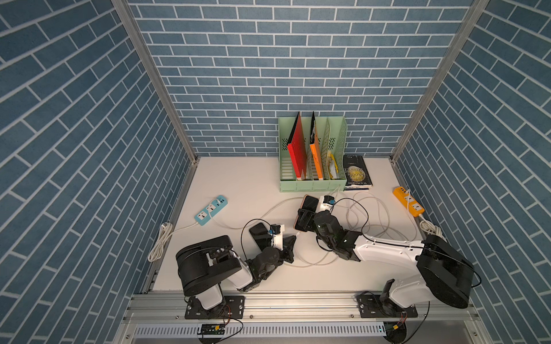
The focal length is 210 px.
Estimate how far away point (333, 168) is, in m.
1.121
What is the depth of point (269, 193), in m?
1.080
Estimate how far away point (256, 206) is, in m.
1.016
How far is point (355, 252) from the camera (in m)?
0.605
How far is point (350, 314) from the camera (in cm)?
74.3
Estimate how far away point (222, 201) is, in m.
1.004
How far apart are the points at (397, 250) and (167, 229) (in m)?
0.911
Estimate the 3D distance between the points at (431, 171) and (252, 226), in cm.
85.2
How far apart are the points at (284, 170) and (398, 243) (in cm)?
73.9
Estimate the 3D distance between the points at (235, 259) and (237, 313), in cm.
37.5
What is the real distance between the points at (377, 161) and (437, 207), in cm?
40.2
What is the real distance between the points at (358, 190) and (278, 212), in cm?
42.7
